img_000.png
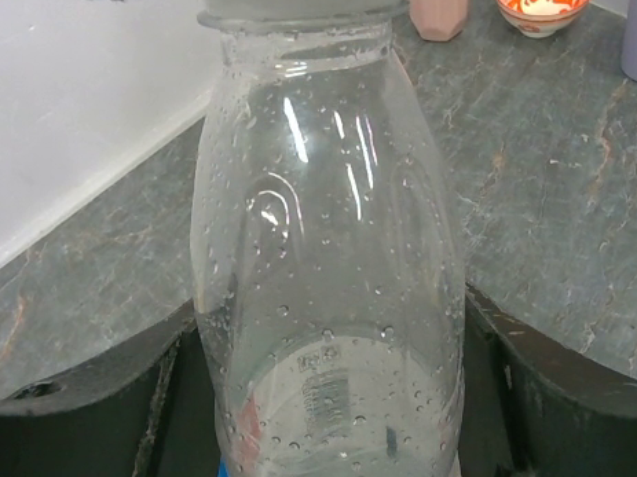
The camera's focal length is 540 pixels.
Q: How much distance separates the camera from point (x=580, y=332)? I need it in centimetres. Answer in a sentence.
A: Point (x=580, y=332) sits 46.7 cm from the camera.
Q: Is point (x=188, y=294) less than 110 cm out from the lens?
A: yes
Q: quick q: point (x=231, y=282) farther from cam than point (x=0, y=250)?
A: no
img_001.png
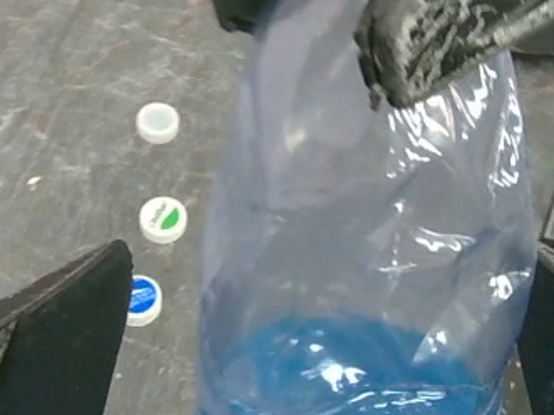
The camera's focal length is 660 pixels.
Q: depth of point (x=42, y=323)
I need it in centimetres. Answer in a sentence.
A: Looking through the camera, point (x=42, y=323) is about 10.7 cm away.
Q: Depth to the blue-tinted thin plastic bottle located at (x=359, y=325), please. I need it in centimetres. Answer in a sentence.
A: The range from the camera to the blue-tinted thin plastic bottle located at (x=359, y=325) is 9.9 cm.
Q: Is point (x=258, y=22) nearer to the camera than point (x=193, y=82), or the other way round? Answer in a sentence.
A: Weighing point (x=193, y=82) against point (x=258, y=22) for camera distance, the nearer is point (x=258, y=22).
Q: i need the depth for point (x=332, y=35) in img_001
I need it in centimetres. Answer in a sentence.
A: The camera is separated from point (x=332, y=35) in img_001 by 9.4 cm.
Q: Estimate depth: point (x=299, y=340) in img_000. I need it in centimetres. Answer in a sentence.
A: Point (x=299, y=340) in img_000 sits 9.2 cm from the camera.
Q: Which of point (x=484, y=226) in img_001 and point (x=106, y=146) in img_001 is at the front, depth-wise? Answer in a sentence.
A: Of point (x=484, y=226) in img_001 and point (x=106, y=146) in img_001, the lower depth value goes to point (x=484, y=226) in img_001.
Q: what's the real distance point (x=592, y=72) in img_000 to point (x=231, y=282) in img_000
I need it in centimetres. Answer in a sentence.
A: Point (x=592, y=72) in img_000 and point (x=231, y=282) in img_000 sit about 64.3 cm from each other.
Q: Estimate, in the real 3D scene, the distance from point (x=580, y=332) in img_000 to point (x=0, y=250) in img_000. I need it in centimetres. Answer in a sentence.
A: The distance from point (x=580, y=332) in img_000 to point (x=0, y=250) in img_000 is 65.5 cm.
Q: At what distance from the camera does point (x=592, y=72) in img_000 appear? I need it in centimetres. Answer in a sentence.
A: Seen from the camera, point (x=592, y=72) in img_000 lies at a depth of 60.4 cm.
